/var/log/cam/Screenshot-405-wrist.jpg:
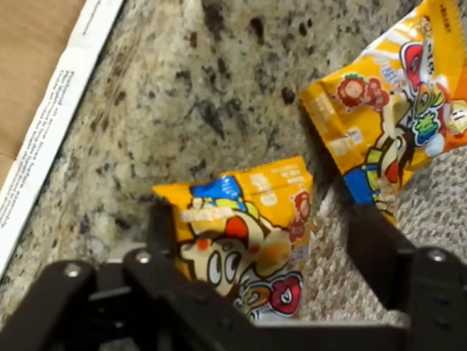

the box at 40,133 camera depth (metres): 0.221
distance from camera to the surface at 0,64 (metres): 0.219
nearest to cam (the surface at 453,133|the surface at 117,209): surface at 117,209
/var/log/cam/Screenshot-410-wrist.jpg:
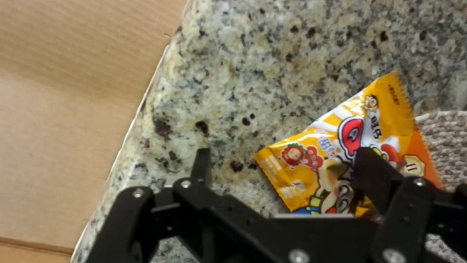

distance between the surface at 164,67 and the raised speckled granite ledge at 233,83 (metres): 0.042
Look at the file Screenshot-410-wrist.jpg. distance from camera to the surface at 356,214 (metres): 0.197
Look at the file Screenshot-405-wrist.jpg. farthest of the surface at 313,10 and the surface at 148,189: surface at 313,10
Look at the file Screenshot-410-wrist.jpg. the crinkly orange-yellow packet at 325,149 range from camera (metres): 0.175
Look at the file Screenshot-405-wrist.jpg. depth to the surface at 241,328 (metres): 0.086
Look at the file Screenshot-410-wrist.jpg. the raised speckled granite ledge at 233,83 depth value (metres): 0.166
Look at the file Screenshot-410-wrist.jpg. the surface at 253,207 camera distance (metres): 0.187
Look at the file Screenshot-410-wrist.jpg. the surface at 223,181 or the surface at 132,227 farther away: surface at 223,181
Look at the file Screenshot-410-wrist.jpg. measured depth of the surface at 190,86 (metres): 0.158
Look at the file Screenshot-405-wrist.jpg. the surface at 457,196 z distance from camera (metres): 0.343
